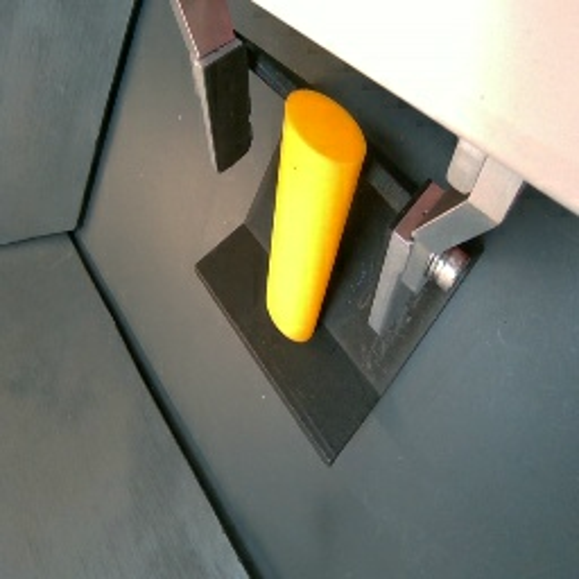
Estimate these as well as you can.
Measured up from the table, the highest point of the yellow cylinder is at 82 millimeters.
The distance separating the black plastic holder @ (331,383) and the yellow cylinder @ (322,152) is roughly 106 millimeters.
